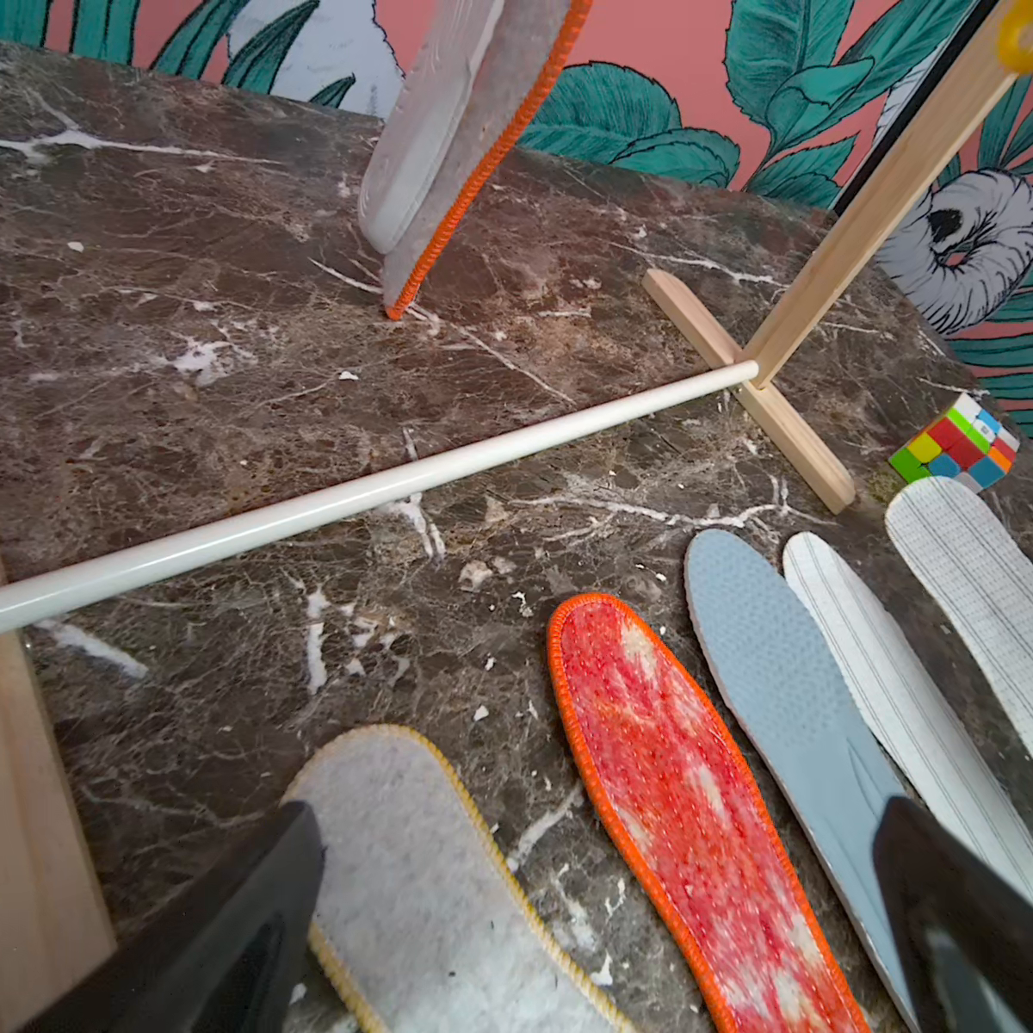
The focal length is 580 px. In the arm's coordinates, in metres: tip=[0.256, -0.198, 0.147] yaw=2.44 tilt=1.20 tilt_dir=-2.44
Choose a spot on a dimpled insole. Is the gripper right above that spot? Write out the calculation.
Dimpled insole: at (770, 658)
Where the gripper would land: (438, 918)
Offset right in the picture ≈ 0.155 m
Offset up in the picture ≈ 0.111 m
Picture right, in the arm's axes = (cos(yaw), sin(yaw)) = (cos(2.44), sin(2.44)) = (-0.764, 0.645)
Picture up, in the arm's axes = (-sin(yaw), cos(yaw)) = (-0.645, -0.764)
Move = offset right × picture right + offset up × picture up = 0.155 × (-0.764, 0.645) + 0.111 × (-0.645, -0.764) = (-0.190, 0.015) m
Goal = tip + move = (0.256, -0.198) + (-0.190, 0.015) = (0.066, -0.183) m
Length of the move = √((-0.190)² + 0.015²) = 0.191 m
Lined up (within 0.02 m)? 0.191 ≥ 0.02, so no
